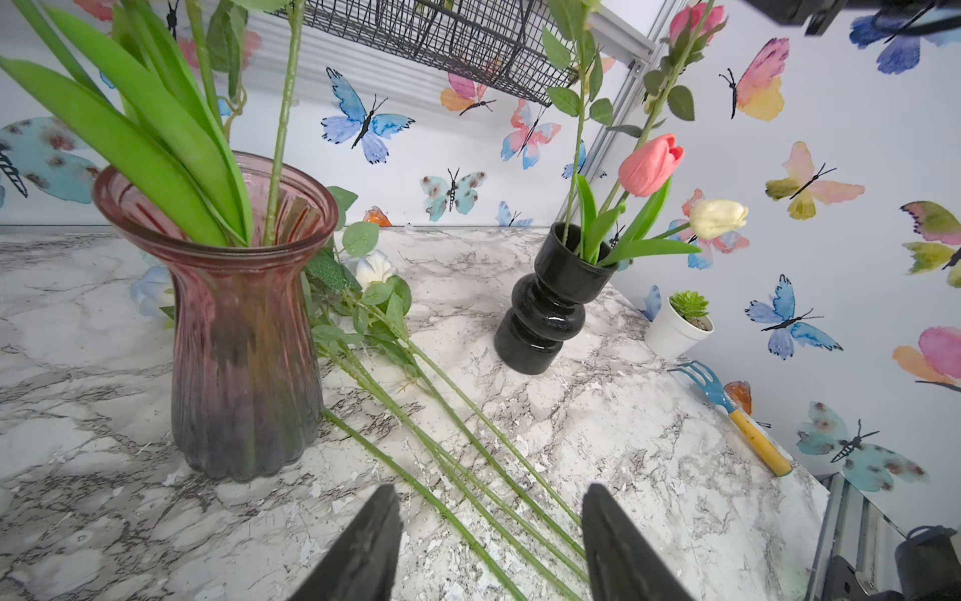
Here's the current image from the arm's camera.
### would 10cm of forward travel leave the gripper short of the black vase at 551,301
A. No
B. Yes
B.

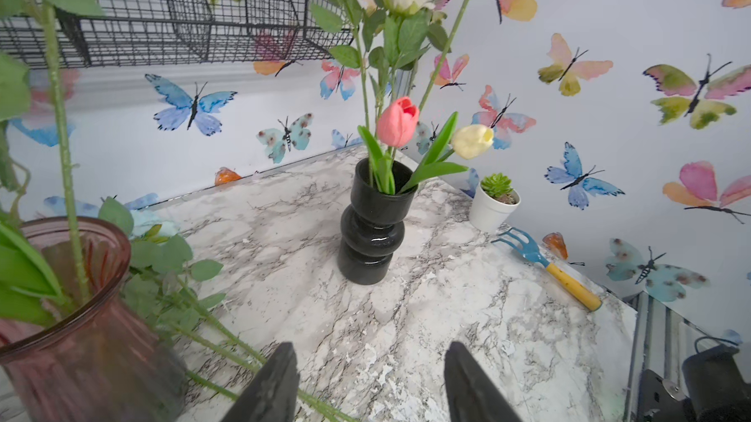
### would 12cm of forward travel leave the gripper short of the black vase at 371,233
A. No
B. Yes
B.

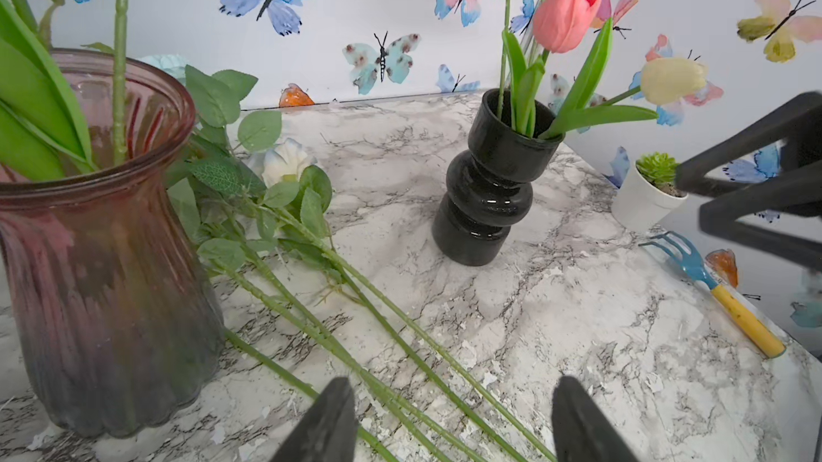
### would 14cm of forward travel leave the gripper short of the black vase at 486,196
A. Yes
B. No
A.

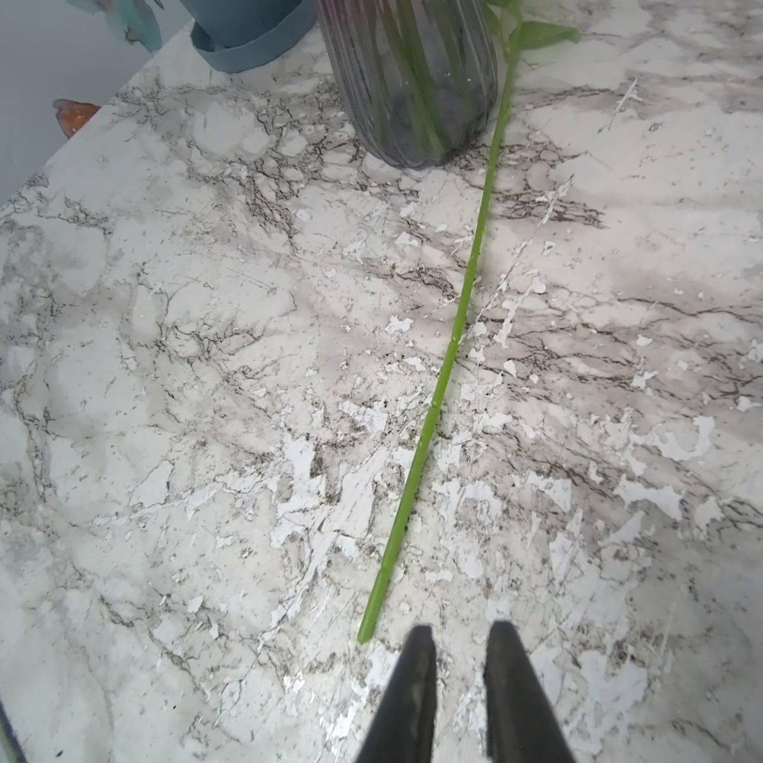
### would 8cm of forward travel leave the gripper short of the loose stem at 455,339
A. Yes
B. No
A.

